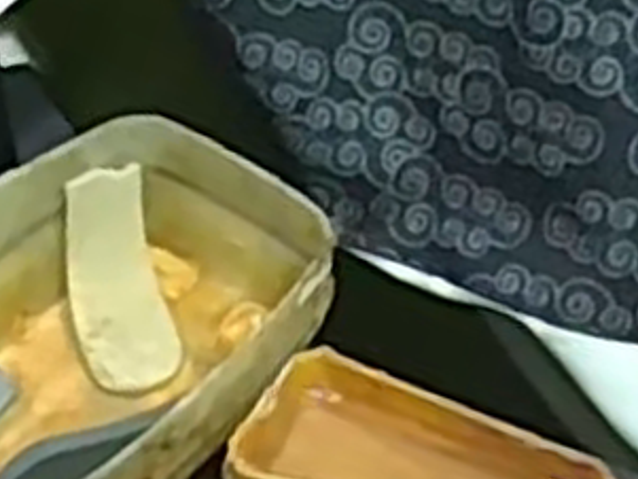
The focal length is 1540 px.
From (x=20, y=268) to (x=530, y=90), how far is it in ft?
0.739

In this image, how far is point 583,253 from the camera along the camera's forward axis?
26.01 inches

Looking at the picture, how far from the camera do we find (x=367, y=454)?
0.561 m

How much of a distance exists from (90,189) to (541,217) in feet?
0.643

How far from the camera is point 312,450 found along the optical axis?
0.566 meters

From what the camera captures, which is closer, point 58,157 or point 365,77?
point 58,157

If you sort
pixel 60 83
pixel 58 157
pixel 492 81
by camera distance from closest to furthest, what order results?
pixel 58 157 < pixel 492 81 < pixel 60 83

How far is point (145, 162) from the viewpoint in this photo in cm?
62.2

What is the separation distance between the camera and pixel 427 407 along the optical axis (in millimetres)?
558

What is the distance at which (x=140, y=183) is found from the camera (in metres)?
0.625

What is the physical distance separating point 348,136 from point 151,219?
0.345 ft

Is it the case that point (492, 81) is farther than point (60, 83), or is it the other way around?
point (60, 83)

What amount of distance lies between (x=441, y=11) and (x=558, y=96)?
2.52 inches

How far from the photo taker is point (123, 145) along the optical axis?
61.5 centimetres

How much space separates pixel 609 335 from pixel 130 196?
21.5cm

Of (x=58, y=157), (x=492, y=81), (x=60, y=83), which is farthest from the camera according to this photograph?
(x=60, y=83)

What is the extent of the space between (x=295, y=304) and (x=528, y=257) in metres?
0.158

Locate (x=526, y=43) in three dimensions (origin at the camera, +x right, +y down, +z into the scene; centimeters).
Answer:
(8.5, -8.0, 64.6)

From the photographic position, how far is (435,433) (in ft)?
1.824

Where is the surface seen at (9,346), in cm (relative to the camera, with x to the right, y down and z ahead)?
(-12.3, 4.2, 60.3)

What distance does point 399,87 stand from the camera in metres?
0.688

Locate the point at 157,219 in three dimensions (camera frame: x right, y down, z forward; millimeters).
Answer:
(-67, -8, 632)
